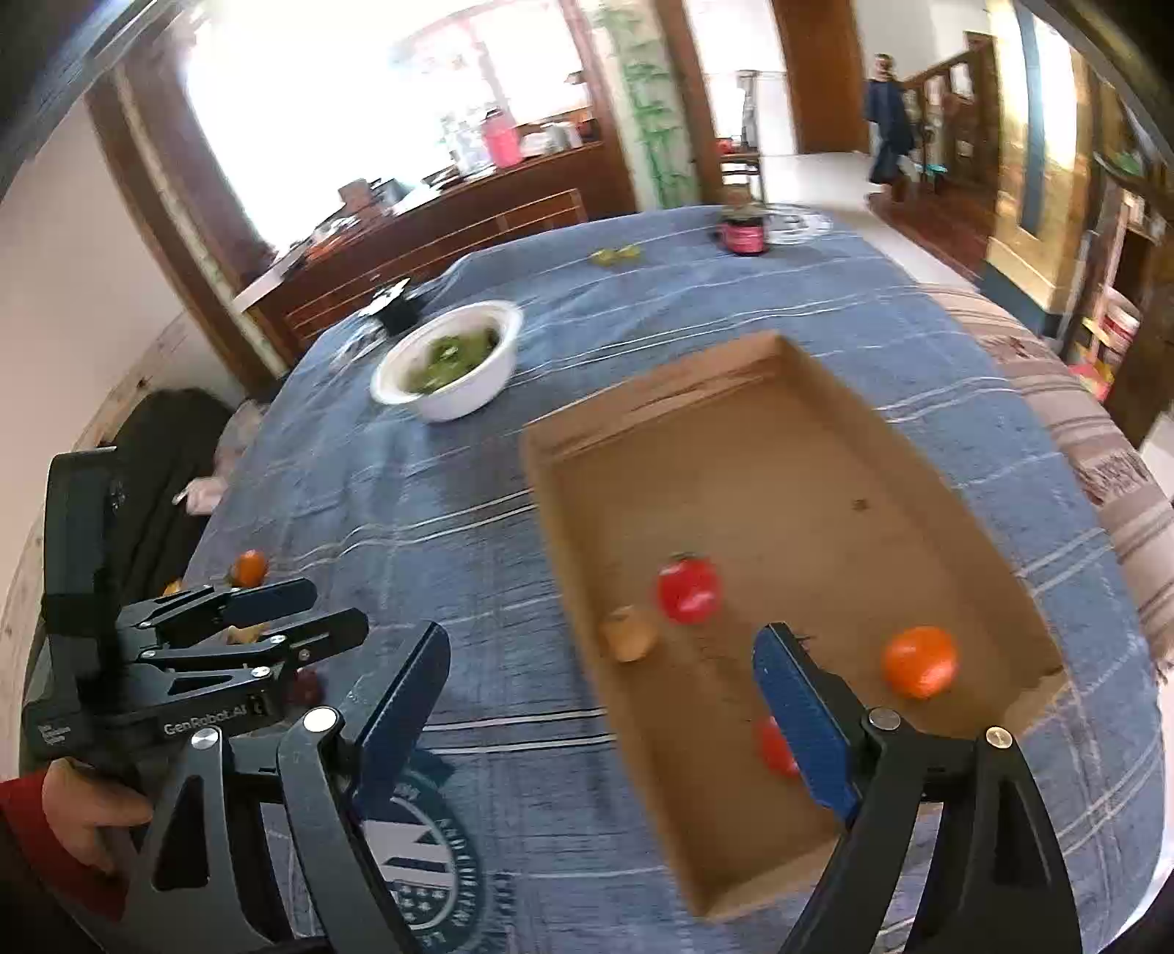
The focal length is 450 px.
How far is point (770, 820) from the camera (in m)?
0.158
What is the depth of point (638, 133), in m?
0.939
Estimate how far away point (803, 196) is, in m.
2.370
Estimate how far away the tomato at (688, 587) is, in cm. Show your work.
True span ~ 3.5 cm
Edge pixels: (688, 555), (688, 624)
Span in the image = 624 - 555 = 69 px
Depth = focal length * true span / span in the image = 450 * 3.5 / 69 = 22.8 cm
